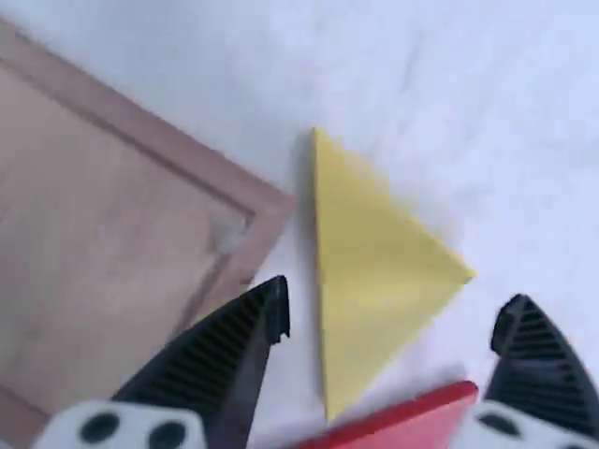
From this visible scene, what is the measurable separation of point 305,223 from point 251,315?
0.128 ft

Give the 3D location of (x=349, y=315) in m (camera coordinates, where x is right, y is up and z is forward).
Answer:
(0.013, -0.030, 0.138)

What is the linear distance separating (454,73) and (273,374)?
0.112 metres

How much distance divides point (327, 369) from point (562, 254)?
85mm

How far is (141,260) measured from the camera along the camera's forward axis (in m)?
0.136

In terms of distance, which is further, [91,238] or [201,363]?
[91,238]

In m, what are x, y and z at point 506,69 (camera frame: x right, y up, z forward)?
(0.060, 0.047, 0.129)

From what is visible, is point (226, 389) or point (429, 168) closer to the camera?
point (226, 389)

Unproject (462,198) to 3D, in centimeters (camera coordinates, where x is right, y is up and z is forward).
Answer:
(4.8, 0.8, 13.4)

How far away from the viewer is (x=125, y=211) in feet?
0.439

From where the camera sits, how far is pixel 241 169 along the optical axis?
131mm

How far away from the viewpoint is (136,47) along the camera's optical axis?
5.02 inches

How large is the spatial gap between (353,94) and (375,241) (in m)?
0.046

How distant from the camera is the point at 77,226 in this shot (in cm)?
13.4

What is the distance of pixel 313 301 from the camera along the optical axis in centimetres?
13.8

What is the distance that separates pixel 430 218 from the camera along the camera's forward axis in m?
0.135

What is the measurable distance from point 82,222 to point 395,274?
0.101 meters

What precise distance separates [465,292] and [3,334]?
15.3 centimetres

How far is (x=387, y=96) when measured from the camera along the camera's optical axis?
13.0 centimetres

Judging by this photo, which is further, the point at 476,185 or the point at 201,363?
the point at 476,185

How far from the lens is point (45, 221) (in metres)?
0.134
